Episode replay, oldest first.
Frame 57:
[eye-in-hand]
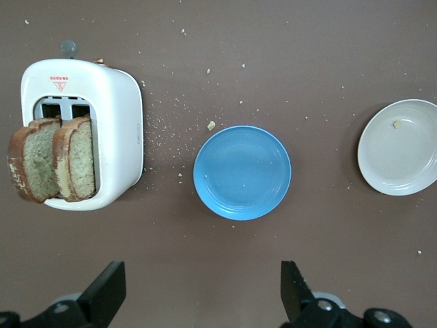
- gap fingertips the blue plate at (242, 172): 0.399 meters
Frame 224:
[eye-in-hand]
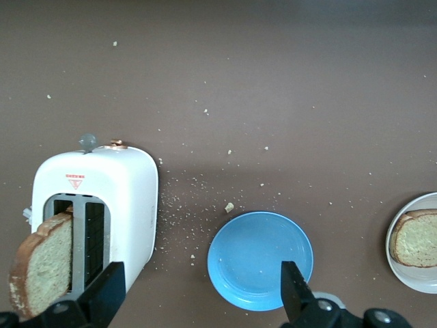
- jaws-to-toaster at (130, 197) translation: left: 0.111 meters, up: 0.004 meters, forward: 0.189 meters
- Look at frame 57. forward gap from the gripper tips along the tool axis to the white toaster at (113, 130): 0.229 meters
